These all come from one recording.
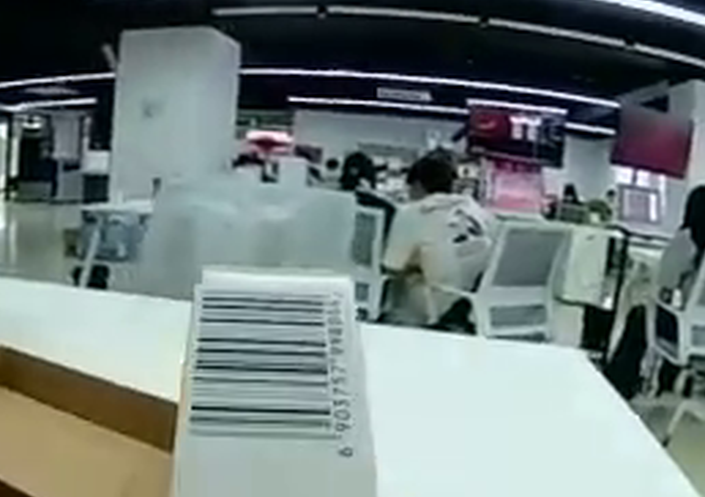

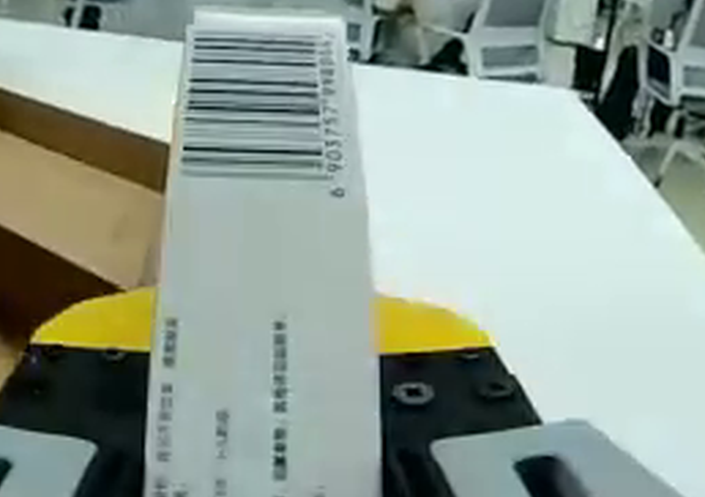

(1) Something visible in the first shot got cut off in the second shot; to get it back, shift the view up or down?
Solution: Up.
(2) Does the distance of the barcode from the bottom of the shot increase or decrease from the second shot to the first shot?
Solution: Decrease.
